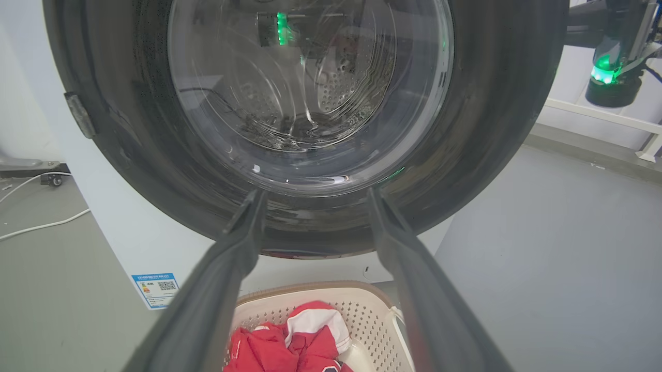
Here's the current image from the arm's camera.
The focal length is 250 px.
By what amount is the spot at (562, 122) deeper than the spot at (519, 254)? Roughly 77.3 cm.
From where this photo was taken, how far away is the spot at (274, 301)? It's 42.6 cm away.
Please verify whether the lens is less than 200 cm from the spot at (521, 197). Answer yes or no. yes
